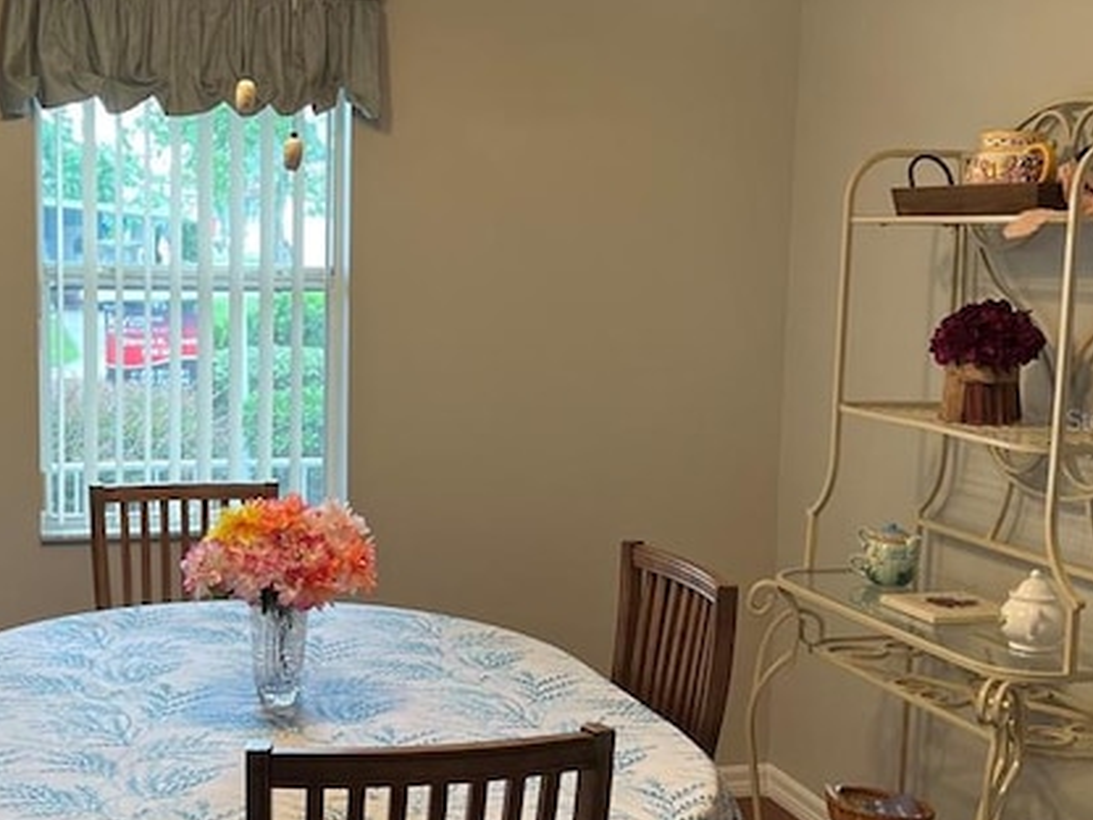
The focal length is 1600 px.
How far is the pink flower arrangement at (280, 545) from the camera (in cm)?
245.1
